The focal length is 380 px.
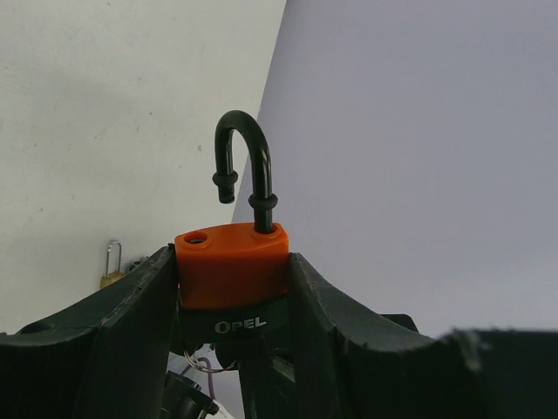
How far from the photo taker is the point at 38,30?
30.7cm

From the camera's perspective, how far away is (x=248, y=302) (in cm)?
13.8

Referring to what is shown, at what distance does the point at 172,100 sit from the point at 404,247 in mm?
486

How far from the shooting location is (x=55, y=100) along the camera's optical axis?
1.106 ft

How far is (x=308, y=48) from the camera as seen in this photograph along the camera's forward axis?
78.3 cm

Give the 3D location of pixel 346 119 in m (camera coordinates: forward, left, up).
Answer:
(0.756, -0.130, 0.176)

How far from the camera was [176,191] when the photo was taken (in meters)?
0.561

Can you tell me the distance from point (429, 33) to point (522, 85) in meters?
0.181

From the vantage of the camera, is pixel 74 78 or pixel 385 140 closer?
pixel 74 78

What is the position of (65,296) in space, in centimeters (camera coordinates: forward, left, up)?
(40.7, 24.3, -9.9)

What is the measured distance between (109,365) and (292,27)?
833 mm

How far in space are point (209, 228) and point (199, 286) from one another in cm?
2.4

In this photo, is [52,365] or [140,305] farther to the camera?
[140,305]

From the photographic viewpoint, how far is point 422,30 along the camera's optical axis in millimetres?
720

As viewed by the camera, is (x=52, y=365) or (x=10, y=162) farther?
(x=10, y=162)

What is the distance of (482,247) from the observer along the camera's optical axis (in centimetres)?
68.2

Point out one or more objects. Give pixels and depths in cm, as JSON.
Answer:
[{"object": "orange padlock", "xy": [231, 257], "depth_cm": 13.1}]

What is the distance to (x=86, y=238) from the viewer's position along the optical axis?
41.6 cm
